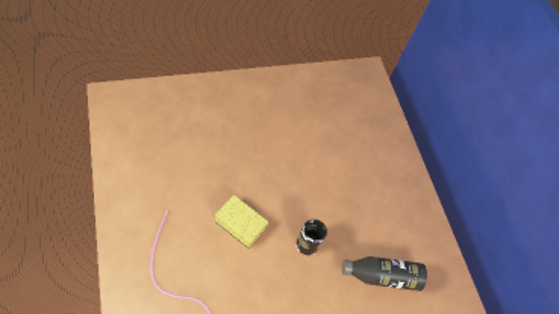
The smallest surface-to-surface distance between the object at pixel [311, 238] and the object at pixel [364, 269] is 52 mm.
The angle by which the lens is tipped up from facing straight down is 33°.
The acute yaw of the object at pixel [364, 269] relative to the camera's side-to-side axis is 4°.
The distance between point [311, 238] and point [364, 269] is 122 mm.
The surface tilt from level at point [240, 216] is 0°.
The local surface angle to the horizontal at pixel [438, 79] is 90°.
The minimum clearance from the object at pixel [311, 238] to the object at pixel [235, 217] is 65 mm.
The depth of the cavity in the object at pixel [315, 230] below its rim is 68 mm.
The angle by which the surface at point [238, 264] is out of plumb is 90°.
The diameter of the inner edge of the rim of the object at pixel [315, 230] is 40 mm.
